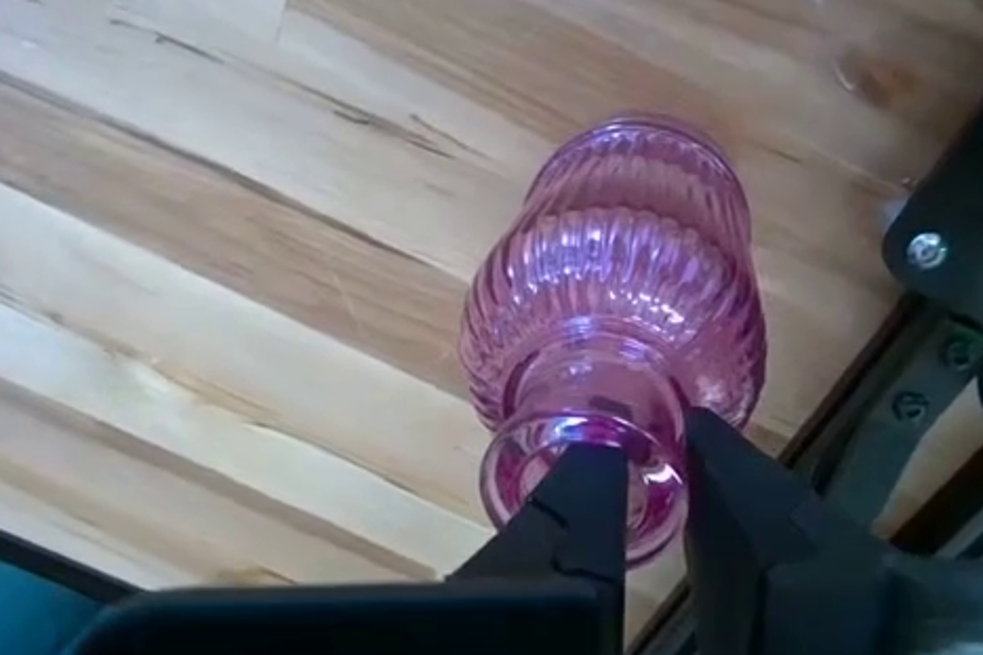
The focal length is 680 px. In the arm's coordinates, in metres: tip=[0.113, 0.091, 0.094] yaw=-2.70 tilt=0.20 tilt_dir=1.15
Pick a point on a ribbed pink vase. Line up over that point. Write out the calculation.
Ribbed pink vase: at (615, 335)
Where the gripper would land: (650, 440)
Offset right in the picture ≈ -0.007 m
Offset up in the picture ≈ 0.013 m
Picture right, in the arm's axes = (cos(yaw), sin(yaw)) = (cos(-2.70), sin(-2.70)) = (-0.904, -0.427)
Picture up, in the arm's axes = (-sin(yaw), cos(yaw)) = (0.427, -0.904)
Move = offset right × picture right + offset up × picture up = -0.007 × (-0.904, -0.427) + 0.013 × (0.427, -0.904) = (0.012, -0.009) m
Target = tip + move = (0.113, 0.091) + (0.012, -0.009) = (0.125, 0.082) m
Length of the move = √(0.012² + (-0.009)²) = 0.015 m
Already lined up (within 0.02 m)? 0.015 < 0.02, so yes
